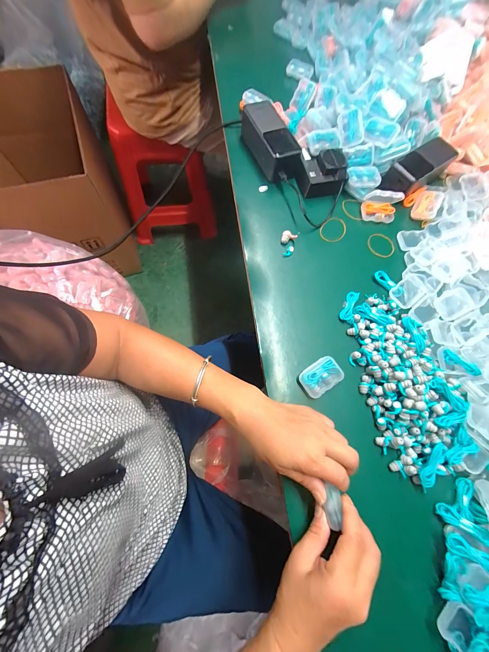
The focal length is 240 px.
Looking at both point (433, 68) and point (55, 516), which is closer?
point (55, 516)

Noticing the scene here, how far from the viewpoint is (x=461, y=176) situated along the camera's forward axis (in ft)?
1.463

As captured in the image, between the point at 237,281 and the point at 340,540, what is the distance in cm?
105.9

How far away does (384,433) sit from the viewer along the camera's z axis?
30.9 cm

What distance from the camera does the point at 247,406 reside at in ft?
0.903

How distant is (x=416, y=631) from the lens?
25.9 cm

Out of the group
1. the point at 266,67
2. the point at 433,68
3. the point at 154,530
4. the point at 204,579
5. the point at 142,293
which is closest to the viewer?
the point at 154,530

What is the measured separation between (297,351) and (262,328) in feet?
0.193

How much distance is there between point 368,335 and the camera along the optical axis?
0.337m

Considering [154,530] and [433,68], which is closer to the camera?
[154,530]

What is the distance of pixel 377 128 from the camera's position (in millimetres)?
395

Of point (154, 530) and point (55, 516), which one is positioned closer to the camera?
point (55, 516)

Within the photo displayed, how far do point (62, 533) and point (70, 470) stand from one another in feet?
0.144

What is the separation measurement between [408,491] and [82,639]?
0.359 metres

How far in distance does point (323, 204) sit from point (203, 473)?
547mm

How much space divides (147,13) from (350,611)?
920mm

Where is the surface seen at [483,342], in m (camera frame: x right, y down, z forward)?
(0.346, 0.024, 0.355)

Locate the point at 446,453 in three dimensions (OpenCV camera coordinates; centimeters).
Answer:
(23.7, 15.0, 28.7)

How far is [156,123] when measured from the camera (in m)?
0.694

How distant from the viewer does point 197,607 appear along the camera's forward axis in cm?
37.3

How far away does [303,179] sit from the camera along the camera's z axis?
1.314ft

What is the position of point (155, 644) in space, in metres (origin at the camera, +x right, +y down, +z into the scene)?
(-0.275, 0.982, 0.754)

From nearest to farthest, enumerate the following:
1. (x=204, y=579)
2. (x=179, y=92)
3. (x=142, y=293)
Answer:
1. (x=204, y=579)
2. (x=179, y=92)
3. (x=142, y=293)
